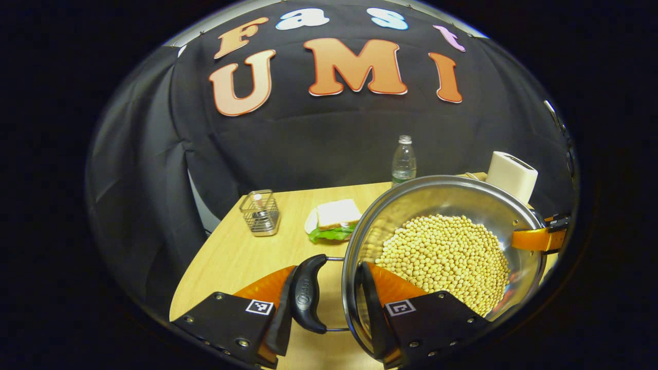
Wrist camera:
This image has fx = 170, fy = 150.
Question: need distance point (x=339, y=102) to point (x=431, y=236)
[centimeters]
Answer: 49.2 centimeters

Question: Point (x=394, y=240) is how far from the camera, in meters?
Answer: 0.180 meters

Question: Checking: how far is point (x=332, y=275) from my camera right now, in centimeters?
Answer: 18.5 centimeters

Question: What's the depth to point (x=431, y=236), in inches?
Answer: 6.8 inches

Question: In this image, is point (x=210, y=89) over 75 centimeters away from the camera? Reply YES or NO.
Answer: NO

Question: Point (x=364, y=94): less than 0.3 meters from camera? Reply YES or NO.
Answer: NO

